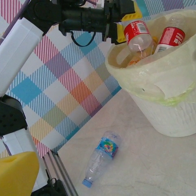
left or right from the fingertips to the bin at <182, 110> - right
fingers to the bin at <182, 110> forward along the gripper's axis - 29.0 centimetres
